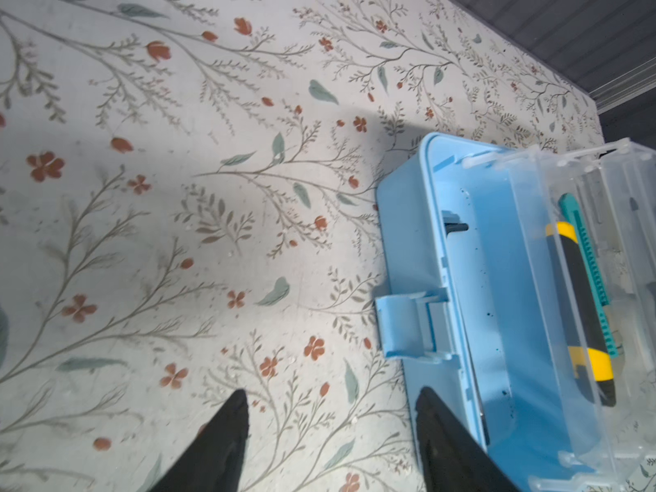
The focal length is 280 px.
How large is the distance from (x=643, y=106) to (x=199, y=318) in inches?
35.31

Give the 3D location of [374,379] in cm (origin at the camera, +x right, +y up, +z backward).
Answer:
(3.9, -10.4, -22.8)

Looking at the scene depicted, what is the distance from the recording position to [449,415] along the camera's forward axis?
0.079 metres

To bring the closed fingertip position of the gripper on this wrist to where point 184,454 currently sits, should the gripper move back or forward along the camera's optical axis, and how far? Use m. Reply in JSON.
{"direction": "back", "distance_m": 0.028}

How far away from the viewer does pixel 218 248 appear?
0.637ft

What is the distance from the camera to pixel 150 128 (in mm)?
190

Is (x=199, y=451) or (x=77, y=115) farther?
(x=77, y=115)

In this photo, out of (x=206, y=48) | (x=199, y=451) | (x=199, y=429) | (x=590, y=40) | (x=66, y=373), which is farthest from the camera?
(x=590, y=40)

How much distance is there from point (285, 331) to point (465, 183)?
0.245m

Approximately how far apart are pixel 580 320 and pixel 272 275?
0.242m

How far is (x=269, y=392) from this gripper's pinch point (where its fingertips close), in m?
0.113

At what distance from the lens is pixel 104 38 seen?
0.616 ft

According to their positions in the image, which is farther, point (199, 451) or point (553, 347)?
point (553, 347)

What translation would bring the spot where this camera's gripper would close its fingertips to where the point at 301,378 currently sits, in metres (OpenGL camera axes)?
(-0.020, -0.039, -0.108)

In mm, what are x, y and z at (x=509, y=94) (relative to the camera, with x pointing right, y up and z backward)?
(278, 218, -420)

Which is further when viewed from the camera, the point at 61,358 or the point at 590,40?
the point at 590,40

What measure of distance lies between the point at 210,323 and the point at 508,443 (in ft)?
0.981

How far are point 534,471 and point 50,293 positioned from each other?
35.7 centimetres

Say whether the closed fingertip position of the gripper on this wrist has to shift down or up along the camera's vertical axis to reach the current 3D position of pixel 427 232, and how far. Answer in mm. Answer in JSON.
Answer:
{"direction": "up", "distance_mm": 60}

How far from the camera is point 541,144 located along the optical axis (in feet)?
1.434

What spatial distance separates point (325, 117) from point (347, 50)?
0.087 m

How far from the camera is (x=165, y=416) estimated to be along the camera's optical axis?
0.164 meters

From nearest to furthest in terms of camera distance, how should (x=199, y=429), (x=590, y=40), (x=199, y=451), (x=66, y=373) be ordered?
(x=199, y=451)
(x=66, y=373)
(x=199, y=429)
(x=590, y=40)

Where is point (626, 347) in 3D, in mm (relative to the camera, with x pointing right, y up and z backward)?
(269, -86, -243)

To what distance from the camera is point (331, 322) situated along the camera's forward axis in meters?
0.221

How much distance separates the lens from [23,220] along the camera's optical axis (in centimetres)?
15.3

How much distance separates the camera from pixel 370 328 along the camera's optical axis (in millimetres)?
235
